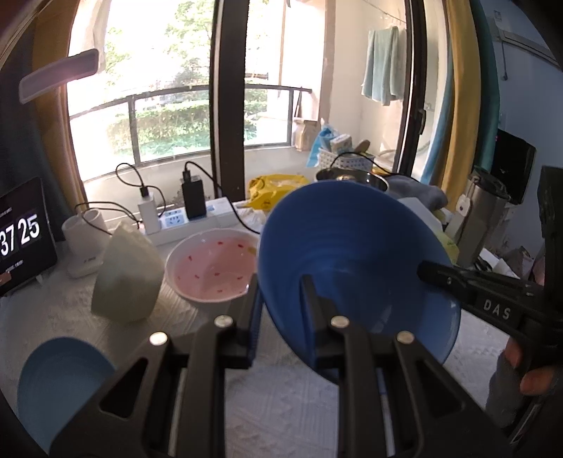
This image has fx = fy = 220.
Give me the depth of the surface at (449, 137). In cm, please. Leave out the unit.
70.6
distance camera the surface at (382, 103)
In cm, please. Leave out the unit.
131.1
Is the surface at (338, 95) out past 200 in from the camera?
no
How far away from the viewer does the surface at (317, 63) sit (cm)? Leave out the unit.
171.0
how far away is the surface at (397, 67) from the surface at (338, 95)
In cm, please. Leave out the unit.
92.1
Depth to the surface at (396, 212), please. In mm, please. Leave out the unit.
177
